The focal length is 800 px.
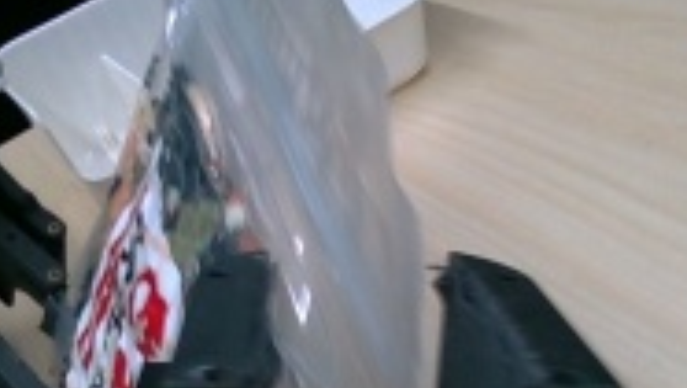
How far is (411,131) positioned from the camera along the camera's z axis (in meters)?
0.446

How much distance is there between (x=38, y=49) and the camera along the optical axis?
492 mm

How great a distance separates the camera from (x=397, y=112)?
1.522ft

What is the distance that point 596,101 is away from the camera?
41.7cm

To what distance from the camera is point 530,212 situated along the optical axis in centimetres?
36.5

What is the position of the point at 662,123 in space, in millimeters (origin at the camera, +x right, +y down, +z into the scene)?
(146, -32, 388)

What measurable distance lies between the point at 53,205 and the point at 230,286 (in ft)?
1.449

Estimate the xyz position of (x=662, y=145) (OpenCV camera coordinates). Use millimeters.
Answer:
(142, -21, 377)

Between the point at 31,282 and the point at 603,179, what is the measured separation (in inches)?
9.81

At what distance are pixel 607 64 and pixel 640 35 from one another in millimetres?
31

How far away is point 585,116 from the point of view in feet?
1.347

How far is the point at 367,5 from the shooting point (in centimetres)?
54.3

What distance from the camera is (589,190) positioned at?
14.37 inches

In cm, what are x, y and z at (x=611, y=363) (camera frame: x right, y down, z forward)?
(9.4, 6.0, 28.7)

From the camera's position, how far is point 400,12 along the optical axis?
47.1cm

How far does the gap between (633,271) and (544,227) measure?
0.046 m
